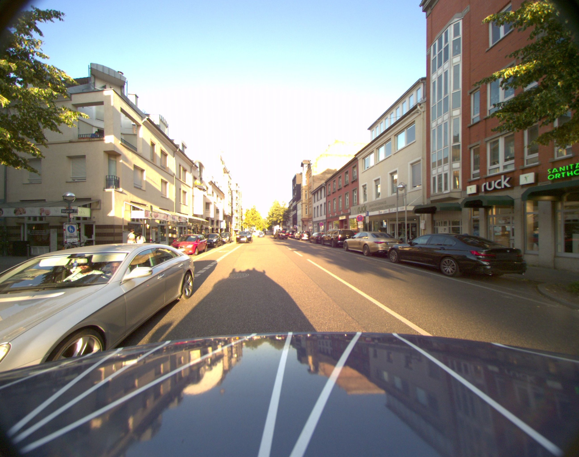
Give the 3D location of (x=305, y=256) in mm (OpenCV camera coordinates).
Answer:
(887, 1571, 12601)

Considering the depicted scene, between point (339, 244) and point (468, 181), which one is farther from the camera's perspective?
point (339, 244)

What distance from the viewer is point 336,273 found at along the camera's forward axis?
745 cm

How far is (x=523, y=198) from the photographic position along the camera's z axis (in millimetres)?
7247

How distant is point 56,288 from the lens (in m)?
3.34

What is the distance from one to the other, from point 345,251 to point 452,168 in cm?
800

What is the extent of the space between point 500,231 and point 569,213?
2.23m

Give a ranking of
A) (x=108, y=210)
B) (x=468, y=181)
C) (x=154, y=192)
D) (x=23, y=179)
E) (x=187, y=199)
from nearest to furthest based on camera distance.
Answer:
(x=23, y=179)
(x=468, y=181)
(x=108, y=210)
(x=154, y=192)
(x=187, y=199)

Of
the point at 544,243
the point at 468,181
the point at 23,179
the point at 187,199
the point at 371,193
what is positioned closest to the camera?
the point at 23,179

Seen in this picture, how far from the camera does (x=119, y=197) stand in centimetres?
1325

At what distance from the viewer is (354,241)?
544 inches

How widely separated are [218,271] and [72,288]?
5.36m

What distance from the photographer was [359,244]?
42.5 feet

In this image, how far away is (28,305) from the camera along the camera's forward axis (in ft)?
7.82

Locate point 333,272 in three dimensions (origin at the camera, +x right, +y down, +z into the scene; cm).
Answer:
(162, 157, 771)

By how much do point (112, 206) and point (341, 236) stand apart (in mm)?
16657

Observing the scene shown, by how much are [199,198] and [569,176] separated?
101 ft

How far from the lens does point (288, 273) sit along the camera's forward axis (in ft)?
24.8

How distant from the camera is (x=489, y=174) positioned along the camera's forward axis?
970cm

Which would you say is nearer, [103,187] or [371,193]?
[103,187]

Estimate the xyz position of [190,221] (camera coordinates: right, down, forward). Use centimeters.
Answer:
(-1109, -98, 2261)

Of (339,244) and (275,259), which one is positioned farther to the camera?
(339,244)

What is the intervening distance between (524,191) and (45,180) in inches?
1027
